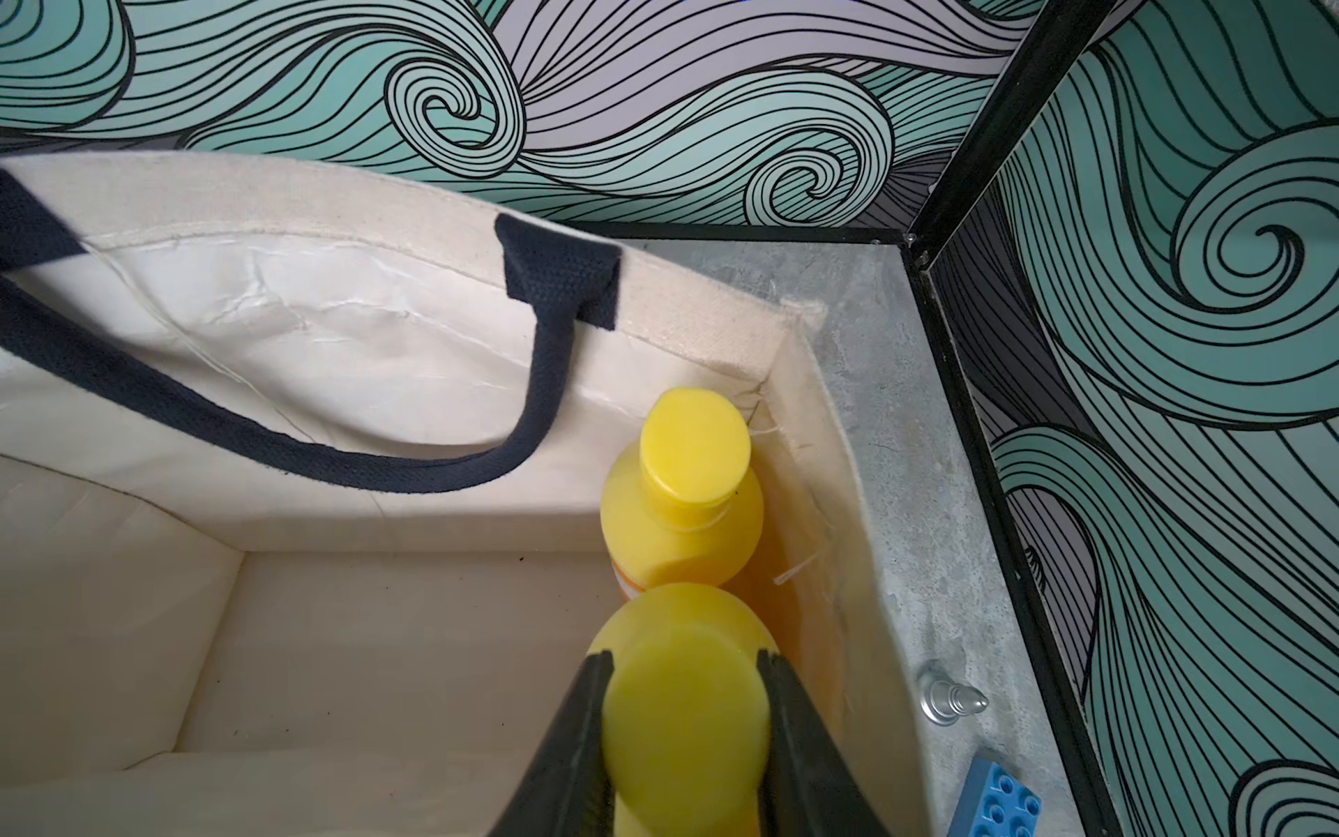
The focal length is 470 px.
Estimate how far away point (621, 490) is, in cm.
14.6
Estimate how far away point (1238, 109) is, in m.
0.263
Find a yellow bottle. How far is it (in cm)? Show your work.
Position in the image: (685, 716)
Endpoints: (602, 710), (769, 710)
Span in pixels = 769 − 602 = 167 px
Physical span ≈ 2.7 cm
Depth = focal length × physical span ÷ span in pixels = 470 × 2.7 ÷ 167 = 7.6 cm
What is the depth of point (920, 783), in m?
0.088
